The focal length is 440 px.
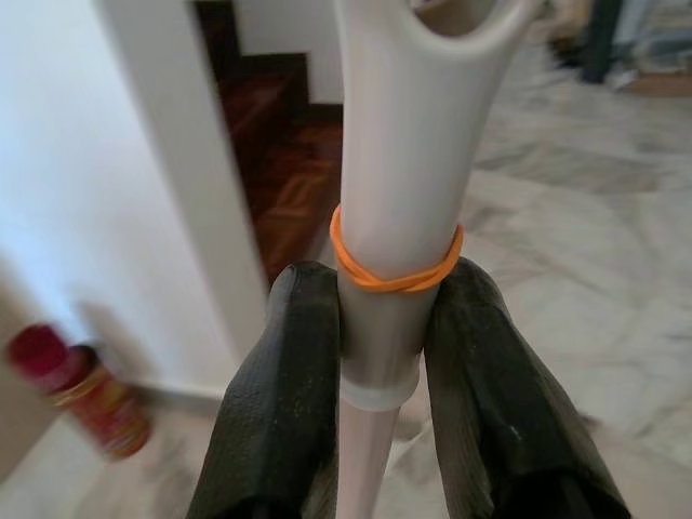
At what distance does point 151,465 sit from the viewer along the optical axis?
0.860 meters

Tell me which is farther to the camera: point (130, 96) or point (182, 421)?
point (182, 421)

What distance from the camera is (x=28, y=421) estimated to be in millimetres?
894

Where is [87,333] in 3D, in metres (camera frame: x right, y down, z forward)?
(-0.508, 0.149, 0.857)

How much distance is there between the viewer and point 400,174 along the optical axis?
0.061 meters

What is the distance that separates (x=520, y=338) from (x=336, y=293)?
0.033 meters

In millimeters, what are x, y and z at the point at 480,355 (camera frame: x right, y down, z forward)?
(19, 14, 64)

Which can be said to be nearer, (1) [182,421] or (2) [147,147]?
(2) [147,147]

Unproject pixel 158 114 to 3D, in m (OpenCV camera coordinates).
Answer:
(-0.212, -0.160, 0.493)

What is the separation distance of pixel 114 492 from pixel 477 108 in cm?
100.9

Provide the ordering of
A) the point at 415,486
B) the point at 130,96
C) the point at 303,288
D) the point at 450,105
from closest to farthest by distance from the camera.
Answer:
the point at 450,105 → the point at 303,288 → the point at 130,96 → the point at 415,486

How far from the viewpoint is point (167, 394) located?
910mm

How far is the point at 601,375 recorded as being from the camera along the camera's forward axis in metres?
0.905

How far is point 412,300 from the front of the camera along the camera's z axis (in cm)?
7.6

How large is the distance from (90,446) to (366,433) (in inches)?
39.82

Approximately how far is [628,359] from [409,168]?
3.515 feet

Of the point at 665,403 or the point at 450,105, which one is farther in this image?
the point at 665,403

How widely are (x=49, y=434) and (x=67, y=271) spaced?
1.352 feet

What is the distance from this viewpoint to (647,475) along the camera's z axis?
0.787 meters

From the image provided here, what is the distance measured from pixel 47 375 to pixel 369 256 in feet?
2.857

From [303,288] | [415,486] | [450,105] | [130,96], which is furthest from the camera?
[415,486]

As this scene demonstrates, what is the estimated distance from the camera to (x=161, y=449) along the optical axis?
34.73 inches

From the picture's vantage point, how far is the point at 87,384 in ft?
2.529
